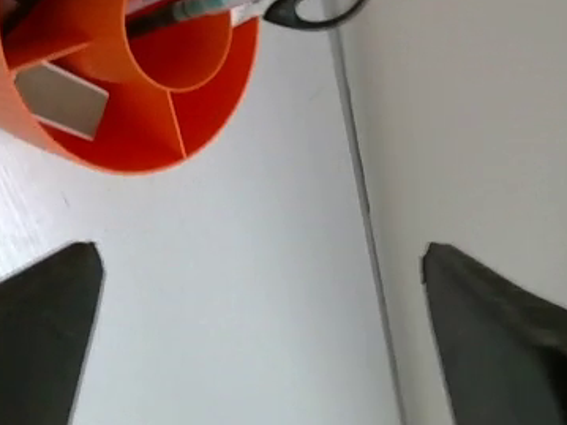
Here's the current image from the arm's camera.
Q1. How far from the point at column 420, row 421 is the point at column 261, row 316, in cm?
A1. About 38.6 cm

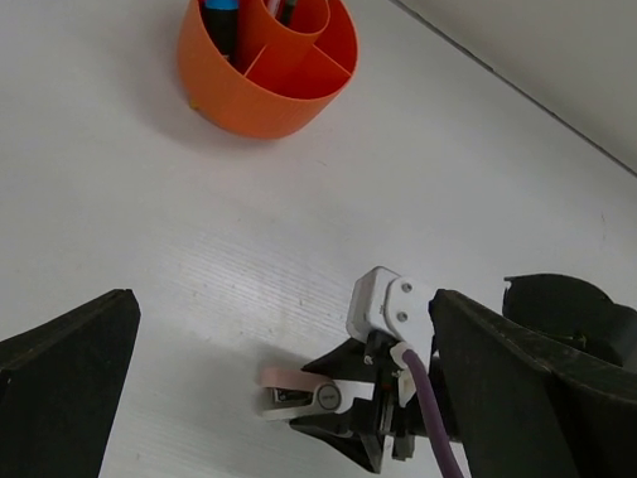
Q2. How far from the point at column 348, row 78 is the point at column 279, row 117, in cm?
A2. About 6.9 cm

